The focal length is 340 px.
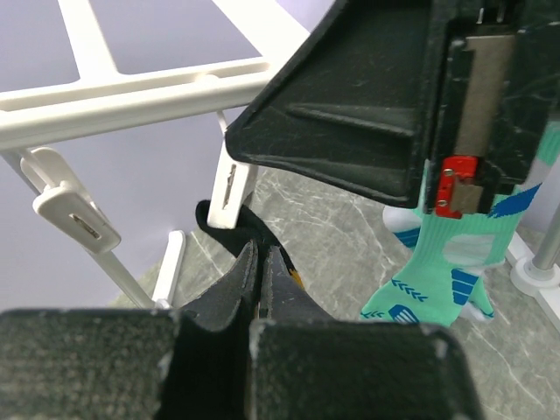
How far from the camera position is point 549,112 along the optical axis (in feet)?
0.236

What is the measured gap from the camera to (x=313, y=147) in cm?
12.3

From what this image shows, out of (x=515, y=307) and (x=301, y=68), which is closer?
(x=301, y=68)

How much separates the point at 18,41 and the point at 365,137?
0.513 metres

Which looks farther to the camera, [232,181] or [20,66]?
[20,66]

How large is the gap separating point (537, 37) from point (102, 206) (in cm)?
61.8

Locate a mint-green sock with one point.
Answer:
(455, 262)

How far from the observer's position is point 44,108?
0.111 m

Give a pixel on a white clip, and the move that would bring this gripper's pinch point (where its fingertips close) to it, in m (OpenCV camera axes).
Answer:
[232,188], offset (-0.014, -0.028, 0.001)

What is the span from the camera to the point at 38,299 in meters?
0.547

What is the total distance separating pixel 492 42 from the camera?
7.3 cm

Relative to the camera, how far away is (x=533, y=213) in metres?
0.577

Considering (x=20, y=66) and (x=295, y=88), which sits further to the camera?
(x=20, y=66)

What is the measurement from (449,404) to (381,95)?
9.2cm

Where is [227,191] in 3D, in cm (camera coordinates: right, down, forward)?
(-2.2, -0.9, 15.1)

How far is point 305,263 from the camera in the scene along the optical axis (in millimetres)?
614

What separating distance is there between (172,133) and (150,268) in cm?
26.8

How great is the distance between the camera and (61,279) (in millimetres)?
564

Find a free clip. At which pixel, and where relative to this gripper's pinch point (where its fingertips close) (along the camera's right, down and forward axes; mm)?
(74, 213), offset (-70, -17, -22)

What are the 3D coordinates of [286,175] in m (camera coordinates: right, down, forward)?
(0.018, -0.086, 0.803)
